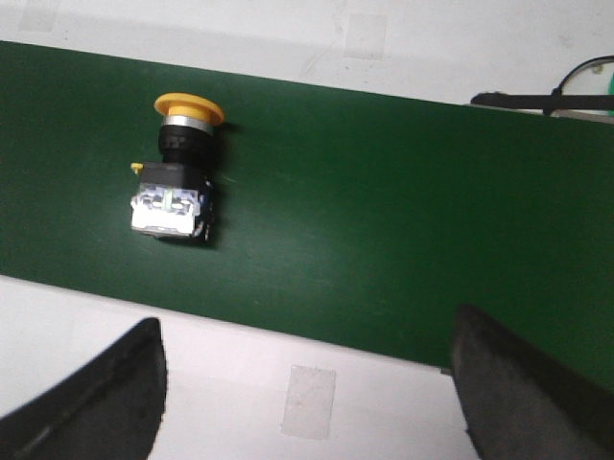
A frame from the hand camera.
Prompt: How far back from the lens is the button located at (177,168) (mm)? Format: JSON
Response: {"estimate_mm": 252}

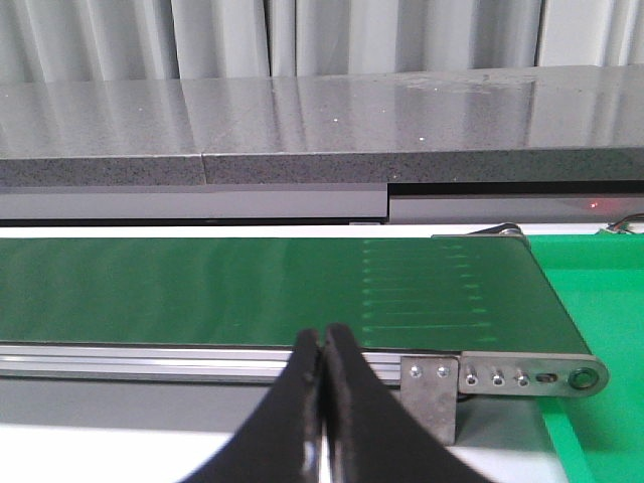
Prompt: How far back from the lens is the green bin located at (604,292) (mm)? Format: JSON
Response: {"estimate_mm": 457}

